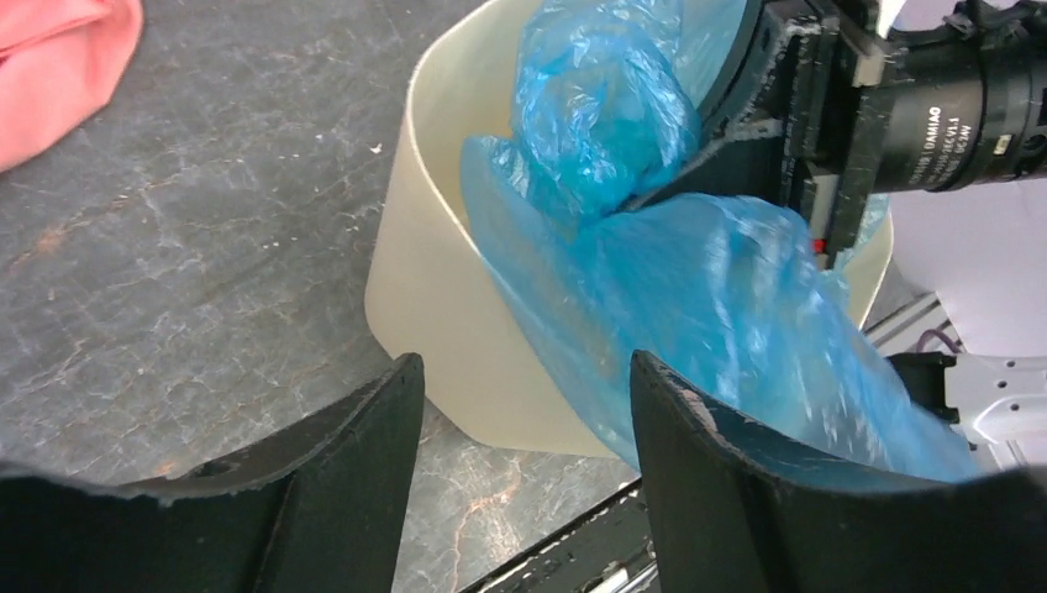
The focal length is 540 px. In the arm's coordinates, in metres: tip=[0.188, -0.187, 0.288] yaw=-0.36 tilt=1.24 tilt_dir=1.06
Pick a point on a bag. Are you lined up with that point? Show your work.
Bag: pixel (690, 272)
Going straight down, the gripper lands at: (383, 436)
Offset right in the picture ≈ 0.058 m
Offset up in the picture ≈ 0.034 m
Picture right, in the arm's axes = (cos(yaw), sin(yaw)) = (cos(-0.36), sin(-0.36)) = (0.936, -0.352)
Picture up, in the arm's axes = (-sin(yaw), cos(yaw)) = (0.352, 0.936)
Move = offset right * picture right + offset up * picture up = 0.058 * (0.936, -0.352) + 0.034 * (0.352, 0.936) = (0.066, 0.011) m
New position = tip + move = (0.188, -0.187) + (0.066, 0.011) = (0.254, -0.176) m
Length of the move = sqrt(0.066^2 + 0.011^2) = 0.067 m
Lined up (within 0.02 m)? 0.067 >= 0.02, so no
